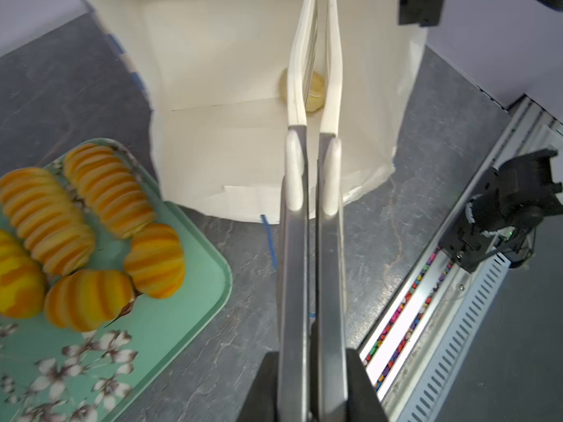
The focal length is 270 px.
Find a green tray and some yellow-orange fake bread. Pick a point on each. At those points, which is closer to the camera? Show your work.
Green tray: at (2, 418), depth ~ 30.8 cm
Yellow-orange fake bread: at (96, 170), depth ~ 36.6 cm
Comparison: 30.8 < 36.6
Closer to the camera: green tray
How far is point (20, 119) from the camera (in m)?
0.41
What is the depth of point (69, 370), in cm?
33.0
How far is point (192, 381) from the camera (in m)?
0.35
